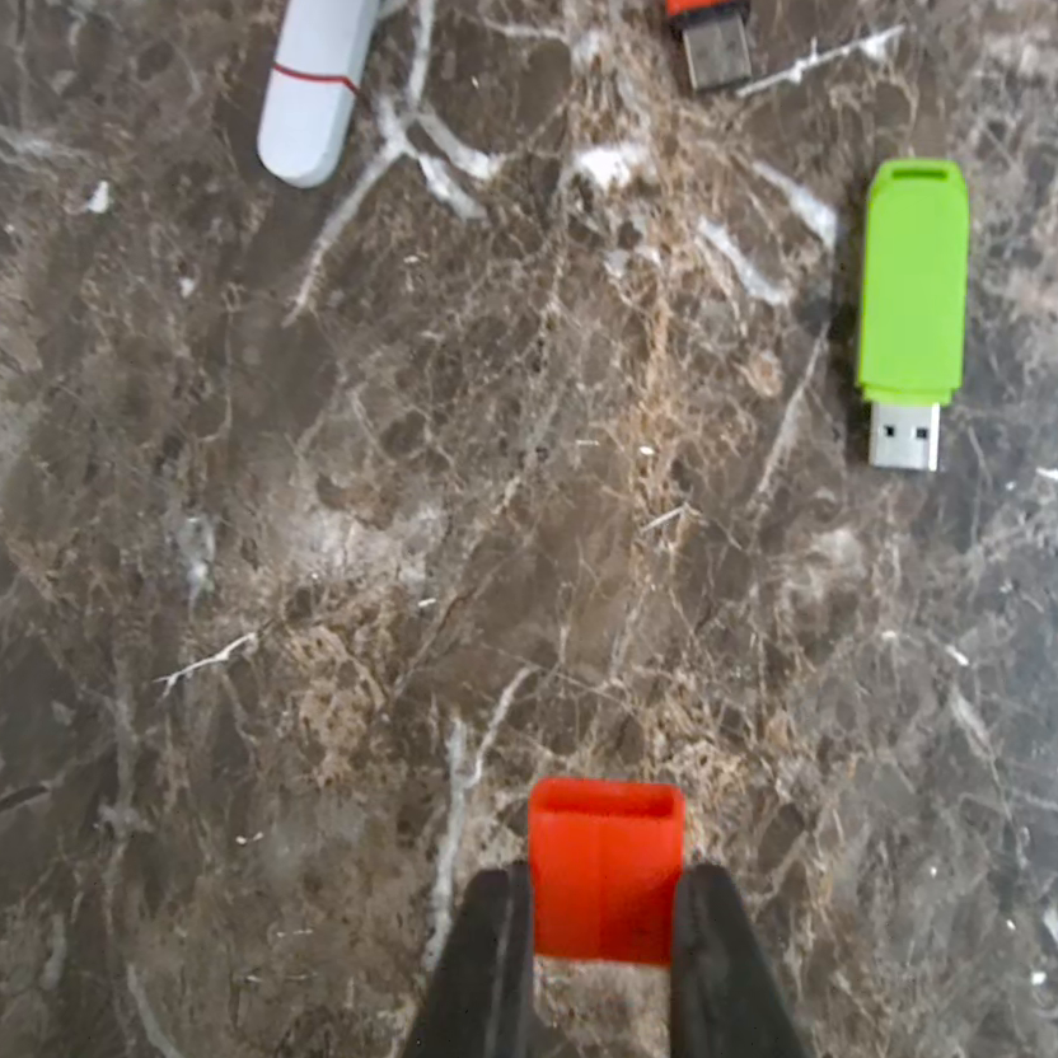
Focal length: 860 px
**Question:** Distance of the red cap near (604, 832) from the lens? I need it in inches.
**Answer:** around 3.6 inches

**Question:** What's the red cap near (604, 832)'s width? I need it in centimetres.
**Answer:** around 1.6 centimetres

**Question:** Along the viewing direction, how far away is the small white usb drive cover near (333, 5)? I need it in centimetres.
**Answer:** around 18.7 centimetres

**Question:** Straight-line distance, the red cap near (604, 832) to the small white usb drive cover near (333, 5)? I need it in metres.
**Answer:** around 0.169 metres

